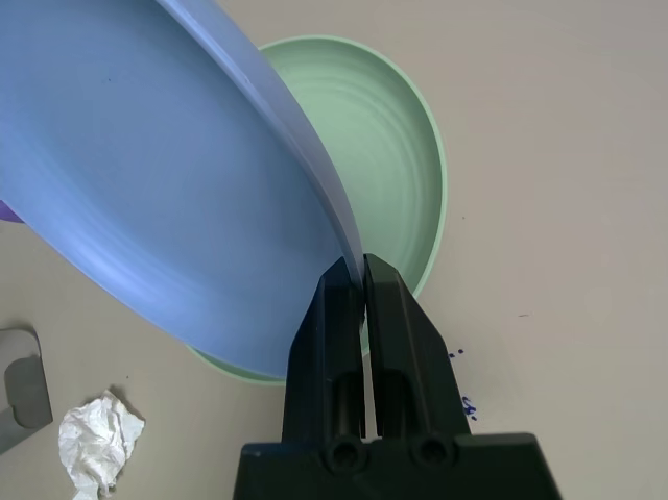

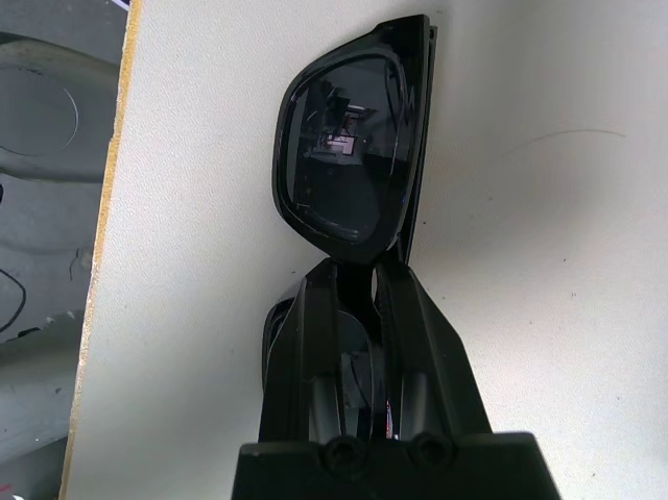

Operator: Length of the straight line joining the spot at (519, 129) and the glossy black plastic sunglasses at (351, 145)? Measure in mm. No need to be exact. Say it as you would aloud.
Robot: sixty-six millimetres
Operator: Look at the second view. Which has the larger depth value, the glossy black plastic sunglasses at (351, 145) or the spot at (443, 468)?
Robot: the glossy black plastic sunglasses at (351, 145)
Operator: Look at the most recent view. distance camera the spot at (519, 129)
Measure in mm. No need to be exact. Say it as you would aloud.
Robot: one hundred forty-nine millimetres
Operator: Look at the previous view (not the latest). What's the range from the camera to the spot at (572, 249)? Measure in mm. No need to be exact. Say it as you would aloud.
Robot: two hundred four millimetres
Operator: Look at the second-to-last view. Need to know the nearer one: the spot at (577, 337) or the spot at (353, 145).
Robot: the spot at (577, 337)
